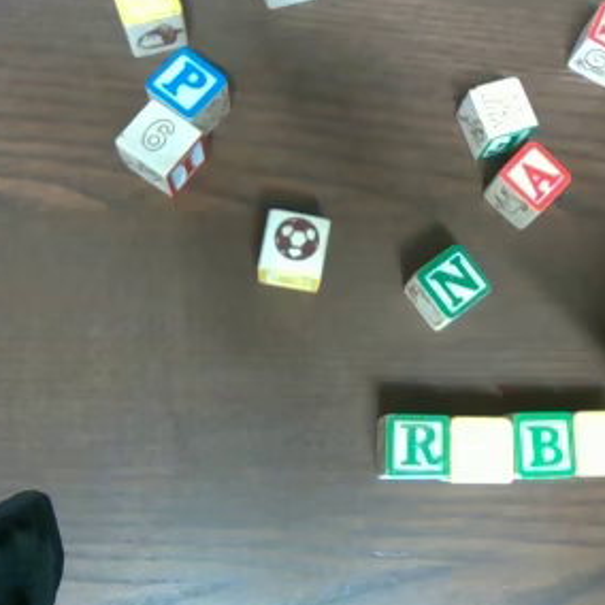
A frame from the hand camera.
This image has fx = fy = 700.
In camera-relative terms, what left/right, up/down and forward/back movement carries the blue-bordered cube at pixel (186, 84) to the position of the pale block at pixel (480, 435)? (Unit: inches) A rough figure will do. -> 6 inches to the right, then 7 inches down, then 1 inch back.
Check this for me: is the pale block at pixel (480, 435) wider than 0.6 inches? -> Yep.
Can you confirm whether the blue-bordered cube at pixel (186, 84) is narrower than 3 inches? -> Yep.
